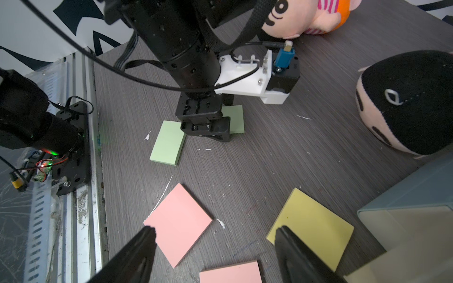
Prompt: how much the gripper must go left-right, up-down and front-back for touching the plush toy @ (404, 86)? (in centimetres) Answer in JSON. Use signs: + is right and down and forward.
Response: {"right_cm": 20.6, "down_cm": -6.1, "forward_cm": 12.3}

